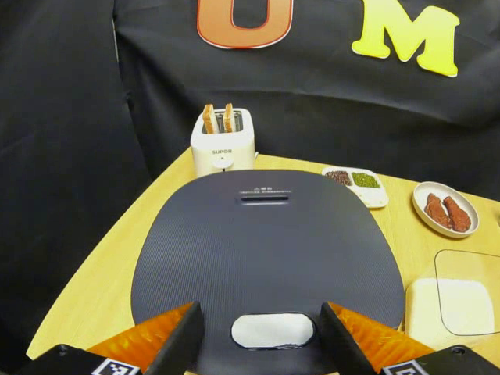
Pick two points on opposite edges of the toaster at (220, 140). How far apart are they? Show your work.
Actual size ~ 11.3 cm
Edges: (190, 146), (254, 135)
Size in pixels = sqrt((254 - 190)**2 + (146 - 135)**2) = 65 px
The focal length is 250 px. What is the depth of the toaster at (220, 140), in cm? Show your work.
Distance from the camera = focal length * actual size / size in pixels = 250 * 11.3 / 65 = 43.5 cm
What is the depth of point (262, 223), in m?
0.208
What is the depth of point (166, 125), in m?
0.750
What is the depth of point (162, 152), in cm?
82.6
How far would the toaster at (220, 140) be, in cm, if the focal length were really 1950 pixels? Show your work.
Distance from the camera = focal length * actual size / size in pixels = 1950 * 11.3 / 65 = 339.0 cm
